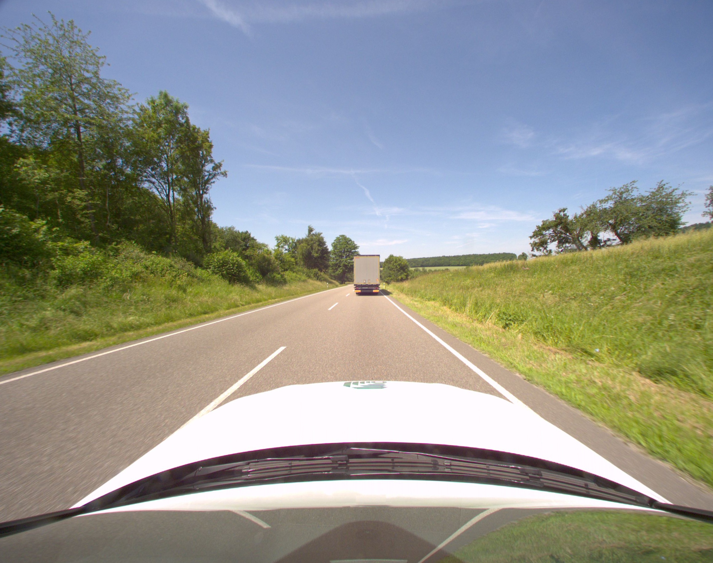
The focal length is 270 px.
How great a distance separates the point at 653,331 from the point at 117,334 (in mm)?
13922

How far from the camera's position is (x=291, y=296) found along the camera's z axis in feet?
82.3

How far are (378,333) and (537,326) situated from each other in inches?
161

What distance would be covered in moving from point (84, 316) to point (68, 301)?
95cm

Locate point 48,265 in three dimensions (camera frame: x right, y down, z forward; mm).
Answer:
(-13018, -579, 11102)

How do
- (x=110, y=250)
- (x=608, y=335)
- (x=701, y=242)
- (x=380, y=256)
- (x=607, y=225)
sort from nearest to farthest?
1. (x=608, y=335)
2. (x=701, y=242)
3. (x=110, y=250)
4. (x=380, y=256)
5. (x=607, y=225)

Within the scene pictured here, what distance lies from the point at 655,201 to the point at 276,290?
43.1m

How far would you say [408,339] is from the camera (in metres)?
6.77

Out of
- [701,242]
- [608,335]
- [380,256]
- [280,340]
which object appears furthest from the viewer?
[380,256]

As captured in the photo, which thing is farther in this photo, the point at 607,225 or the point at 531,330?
the point at 607,225

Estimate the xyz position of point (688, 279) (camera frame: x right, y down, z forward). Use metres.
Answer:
(8.27, -0.01, 6.76)

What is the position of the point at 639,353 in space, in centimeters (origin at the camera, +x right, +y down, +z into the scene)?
(436, 113, 418)

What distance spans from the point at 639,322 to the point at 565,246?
36.9 metres

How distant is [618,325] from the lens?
522cm

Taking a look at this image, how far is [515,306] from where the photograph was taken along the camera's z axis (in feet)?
26.5

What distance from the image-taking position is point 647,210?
99.7ft

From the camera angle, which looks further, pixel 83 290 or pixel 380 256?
pixel 380 256

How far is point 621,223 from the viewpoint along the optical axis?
3083 cm

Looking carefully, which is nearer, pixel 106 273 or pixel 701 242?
pixel 701 242

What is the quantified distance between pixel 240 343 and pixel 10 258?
11173 millimetres

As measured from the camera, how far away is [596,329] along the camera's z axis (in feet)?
18.8

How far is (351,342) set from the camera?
6.50m

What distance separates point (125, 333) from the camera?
760cm
